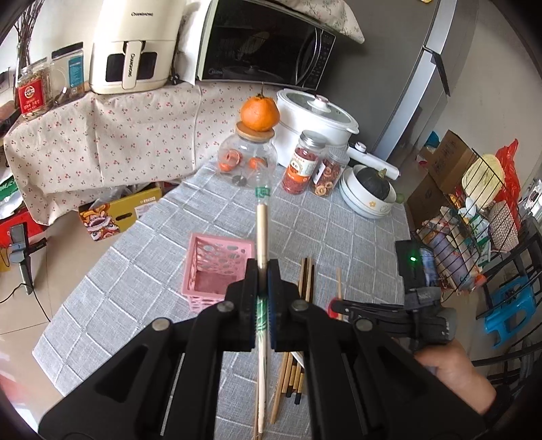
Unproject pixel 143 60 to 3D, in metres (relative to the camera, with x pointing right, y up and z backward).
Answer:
(-0.280, 0.362, -0.331)

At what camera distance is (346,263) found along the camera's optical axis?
0.394 meters

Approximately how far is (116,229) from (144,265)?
14.80 inches

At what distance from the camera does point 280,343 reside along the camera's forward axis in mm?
65

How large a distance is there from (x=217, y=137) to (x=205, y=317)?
627mm

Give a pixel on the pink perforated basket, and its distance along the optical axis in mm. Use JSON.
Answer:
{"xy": [217, 267], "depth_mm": 293}

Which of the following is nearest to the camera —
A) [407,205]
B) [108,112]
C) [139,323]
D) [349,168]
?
[139,323]

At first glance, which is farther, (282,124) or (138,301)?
(282,124)

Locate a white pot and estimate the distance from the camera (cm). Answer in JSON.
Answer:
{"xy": [315, 115], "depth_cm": 41.9}

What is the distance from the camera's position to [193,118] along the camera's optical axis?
54.0 cm

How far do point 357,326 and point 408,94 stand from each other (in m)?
0.830

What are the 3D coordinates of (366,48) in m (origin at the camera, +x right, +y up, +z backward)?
(0.419, 0.659, -0.556)

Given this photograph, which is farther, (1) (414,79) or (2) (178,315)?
(1) (414,79)

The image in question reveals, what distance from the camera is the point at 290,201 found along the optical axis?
1.549ft

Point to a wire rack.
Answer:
(474, 220)

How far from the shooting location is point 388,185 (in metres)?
0.466

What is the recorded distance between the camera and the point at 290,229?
0.416 metres

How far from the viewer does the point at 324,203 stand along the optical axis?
50.1 cm

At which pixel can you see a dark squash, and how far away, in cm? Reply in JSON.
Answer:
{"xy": [372, 181], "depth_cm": 45.6}

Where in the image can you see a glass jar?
(247, 159)

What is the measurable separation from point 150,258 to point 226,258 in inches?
5.27

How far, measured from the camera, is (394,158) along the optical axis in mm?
773
